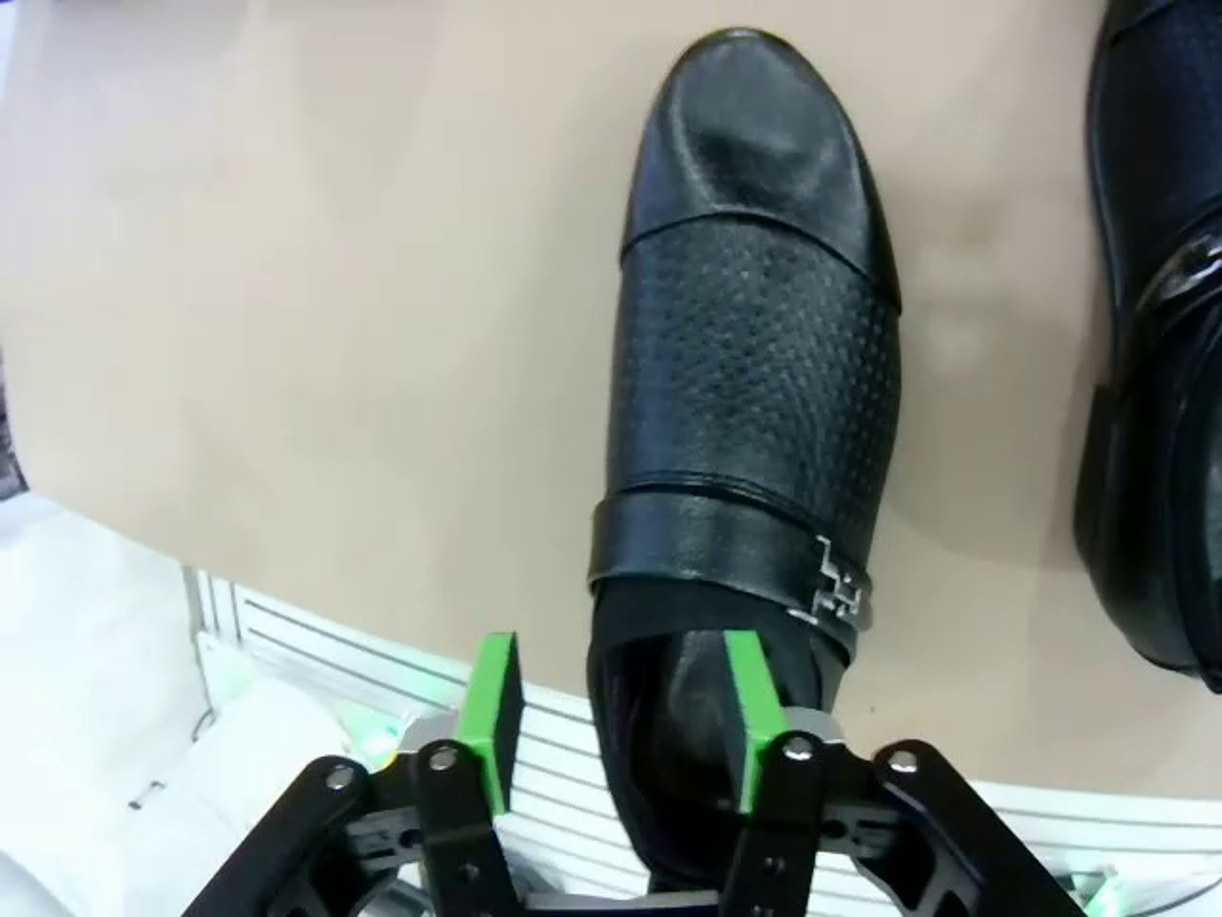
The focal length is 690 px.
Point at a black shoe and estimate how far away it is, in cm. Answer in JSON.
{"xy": [757, 335], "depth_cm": 17.4}
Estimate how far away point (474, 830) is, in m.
0.087
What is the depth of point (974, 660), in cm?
24.1
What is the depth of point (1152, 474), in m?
0.148
